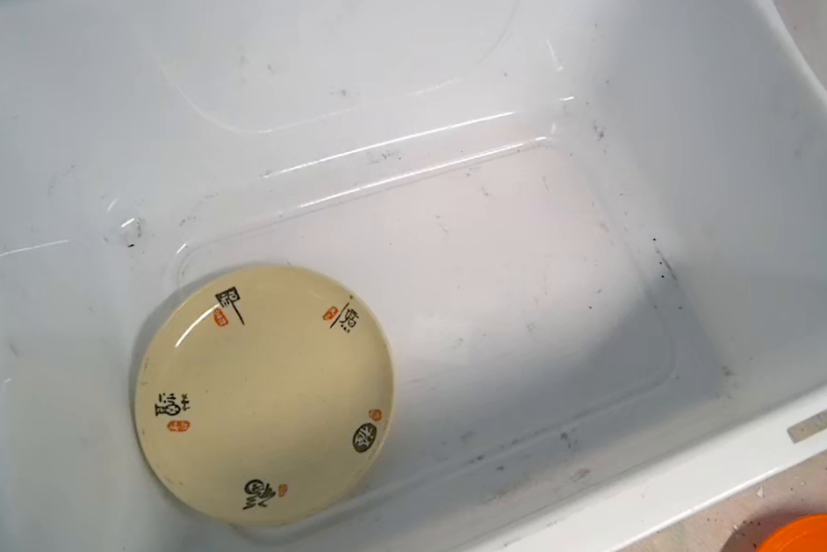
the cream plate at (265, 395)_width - 15 centimetres.
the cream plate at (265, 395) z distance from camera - 36 centimetres.
